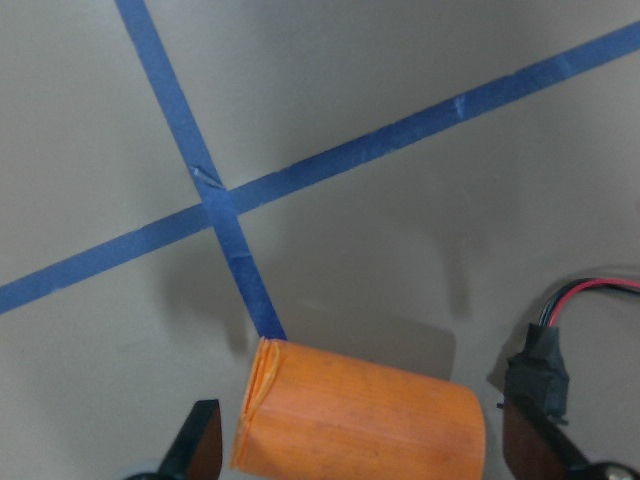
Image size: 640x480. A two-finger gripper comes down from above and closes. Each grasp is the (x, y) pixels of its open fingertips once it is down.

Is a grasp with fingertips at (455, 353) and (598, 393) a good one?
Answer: Yes

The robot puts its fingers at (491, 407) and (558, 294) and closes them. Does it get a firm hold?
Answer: Yes

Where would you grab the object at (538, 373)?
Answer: [[529, 292], [548, 427]]

